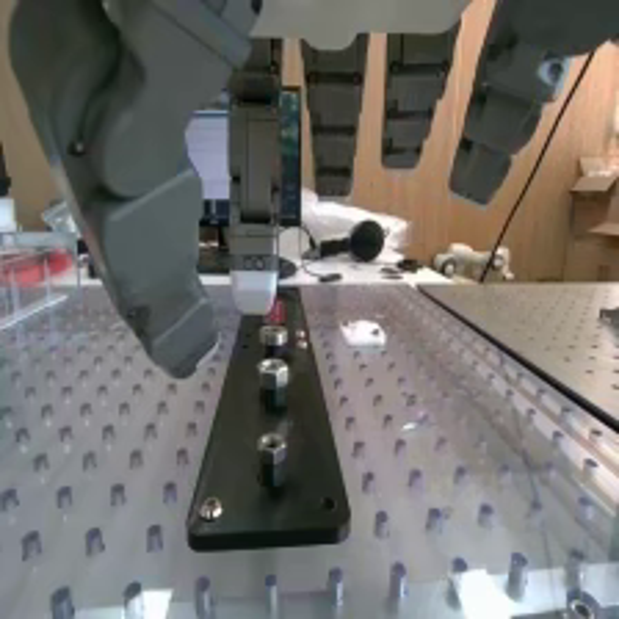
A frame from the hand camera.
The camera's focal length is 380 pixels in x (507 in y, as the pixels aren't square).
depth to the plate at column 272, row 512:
16.3 centimeters
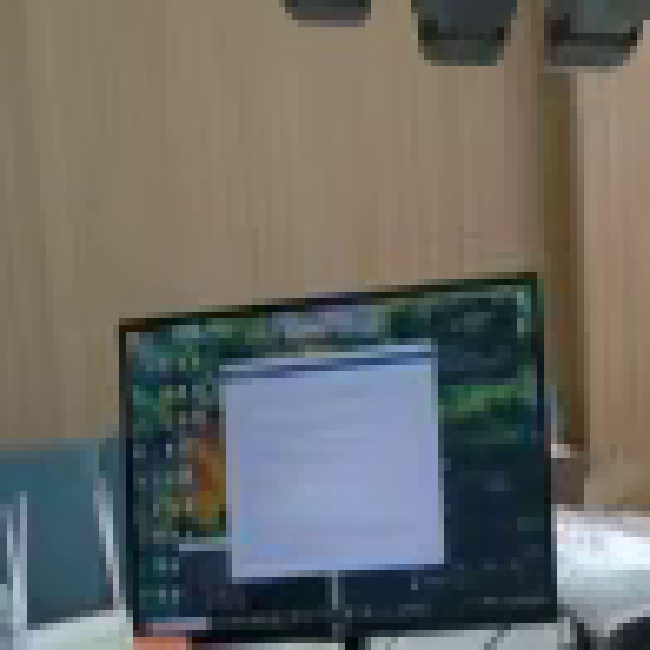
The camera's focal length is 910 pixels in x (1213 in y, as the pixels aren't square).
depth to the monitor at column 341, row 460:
115.4 centimeters
